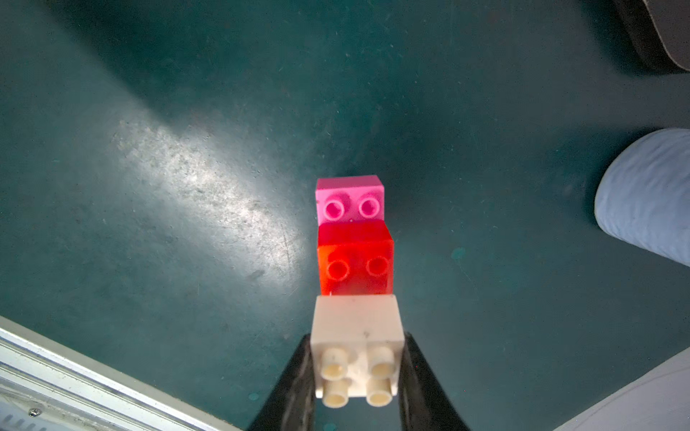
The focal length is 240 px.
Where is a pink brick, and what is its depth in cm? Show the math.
Position in the image: (348, 196)
Endpoints: (316, 202), (383, 196)
Apparent span = √((383 - 316)² + (202 - 196)²) = 67 px
Real span ≈ 3.2 cm
Distance = focal length · real span / apparent span = 240 · 3.2 / 67 = 11.5 cm
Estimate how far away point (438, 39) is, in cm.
18.2
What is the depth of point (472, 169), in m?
0.220
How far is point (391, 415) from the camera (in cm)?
32.9
